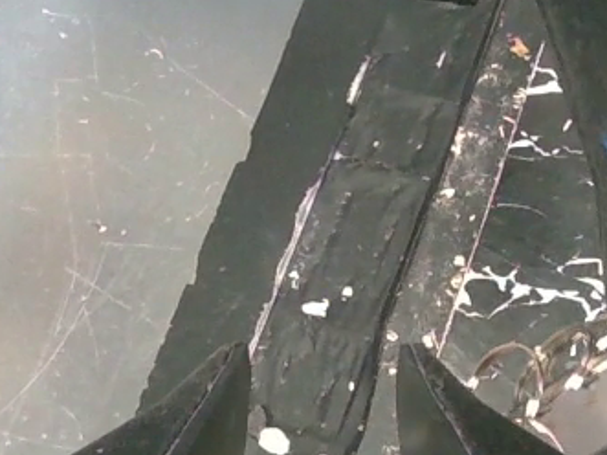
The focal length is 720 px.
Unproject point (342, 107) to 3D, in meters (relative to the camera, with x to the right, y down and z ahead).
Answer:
(0.023, -0.072, 0.437)

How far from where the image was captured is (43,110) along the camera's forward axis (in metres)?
0.510

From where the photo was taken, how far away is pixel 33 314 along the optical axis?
45.8cm

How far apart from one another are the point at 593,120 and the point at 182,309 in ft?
1.113

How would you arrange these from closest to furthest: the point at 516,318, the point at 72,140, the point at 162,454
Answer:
1. the point at 162,454
2. the point at 516,318
3. the point at 72,140

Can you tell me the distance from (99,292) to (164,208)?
2.58 inches

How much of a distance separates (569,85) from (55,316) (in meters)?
0.400

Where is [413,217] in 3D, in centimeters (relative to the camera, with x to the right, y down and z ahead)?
(6.2, -0.5, 40.6)

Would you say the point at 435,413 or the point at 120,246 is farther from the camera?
the point at 120,246

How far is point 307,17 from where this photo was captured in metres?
0.467

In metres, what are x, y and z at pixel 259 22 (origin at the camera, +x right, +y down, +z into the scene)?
(-0.028, -0.133, 0.477)

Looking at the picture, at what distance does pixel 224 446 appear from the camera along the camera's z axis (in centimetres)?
11.1

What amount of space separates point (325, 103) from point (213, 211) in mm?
94

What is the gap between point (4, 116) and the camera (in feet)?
1.705

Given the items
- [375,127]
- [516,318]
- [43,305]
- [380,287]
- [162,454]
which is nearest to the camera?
[162,454]

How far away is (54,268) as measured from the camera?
1.522 ft

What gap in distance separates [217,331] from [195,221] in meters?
0.071

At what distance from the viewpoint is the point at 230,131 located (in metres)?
0.456

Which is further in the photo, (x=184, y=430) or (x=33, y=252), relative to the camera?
(x=33, y=252)

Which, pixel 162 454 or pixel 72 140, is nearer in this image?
pixel 162 454

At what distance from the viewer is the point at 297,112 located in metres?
0.446

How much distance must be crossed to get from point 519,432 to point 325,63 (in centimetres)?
37.9

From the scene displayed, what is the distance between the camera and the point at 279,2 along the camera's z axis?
0.477 meters
